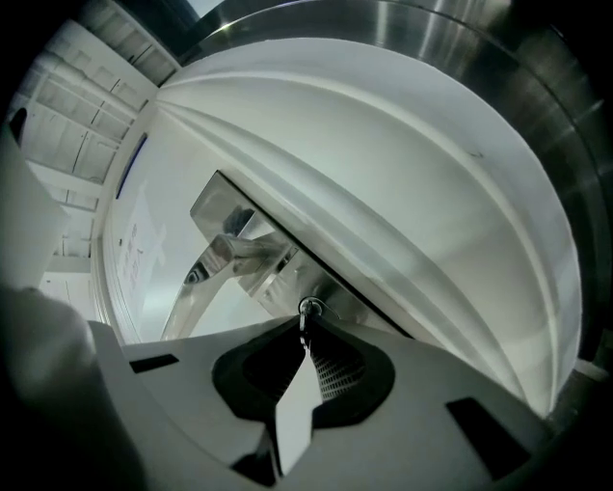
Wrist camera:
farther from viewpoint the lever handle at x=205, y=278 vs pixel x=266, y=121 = pixel x=266, y=121
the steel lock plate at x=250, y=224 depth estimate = 13.0 cm
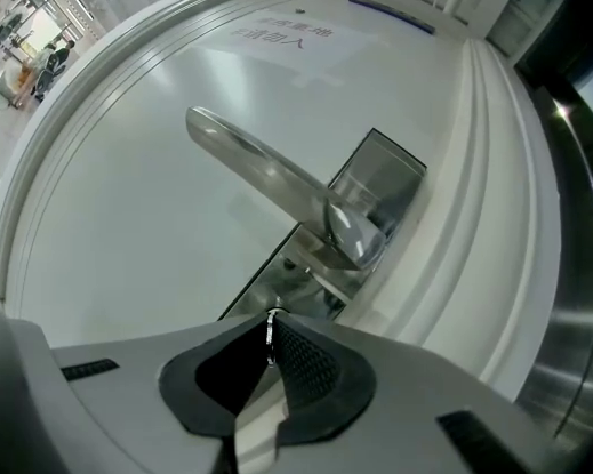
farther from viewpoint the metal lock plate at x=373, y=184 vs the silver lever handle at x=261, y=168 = the metal lock plate
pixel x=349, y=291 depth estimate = 12.0 cm
